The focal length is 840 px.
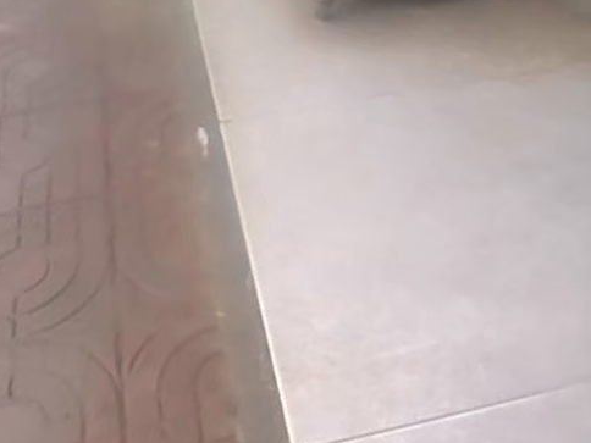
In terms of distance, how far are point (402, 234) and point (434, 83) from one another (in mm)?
343

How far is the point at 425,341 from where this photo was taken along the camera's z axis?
971 millimetres

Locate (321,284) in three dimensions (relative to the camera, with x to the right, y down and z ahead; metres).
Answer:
(0.032, 0.076, 1.023)

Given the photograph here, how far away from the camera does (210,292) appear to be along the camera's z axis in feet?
3.553

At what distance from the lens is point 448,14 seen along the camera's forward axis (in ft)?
4.679

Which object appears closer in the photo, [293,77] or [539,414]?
[539,414]

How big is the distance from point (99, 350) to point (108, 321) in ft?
0.152

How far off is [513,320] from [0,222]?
72.0 cm

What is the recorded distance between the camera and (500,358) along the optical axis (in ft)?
3.120

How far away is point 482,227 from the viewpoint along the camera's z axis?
3.603 feet

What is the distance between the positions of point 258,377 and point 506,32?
74.6 centimetres

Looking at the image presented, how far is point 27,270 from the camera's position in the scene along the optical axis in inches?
45.94

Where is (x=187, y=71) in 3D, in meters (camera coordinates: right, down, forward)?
(-0.174, -0.245, 1.387)

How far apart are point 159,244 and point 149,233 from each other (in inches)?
1.03

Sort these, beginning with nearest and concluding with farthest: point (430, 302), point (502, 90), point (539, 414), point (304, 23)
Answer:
point (539, 414) → point (430, 302) → point (502, 90) → point (304, 23)

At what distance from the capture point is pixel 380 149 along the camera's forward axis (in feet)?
4.016

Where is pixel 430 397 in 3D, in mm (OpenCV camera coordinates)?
(147, 190, 917)

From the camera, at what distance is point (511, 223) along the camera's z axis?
1102mm

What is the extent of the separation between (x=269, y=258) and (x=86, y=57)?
0.651 meters

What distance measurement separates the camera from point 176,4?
5.083 feet

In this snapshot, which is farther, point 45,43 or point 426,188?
point 45,43

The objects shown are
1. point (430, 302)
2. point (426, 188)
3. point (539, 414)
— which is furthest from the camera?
point (426, 188)

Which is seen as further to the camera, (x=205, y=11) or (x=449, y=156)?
(x=205, y=11)
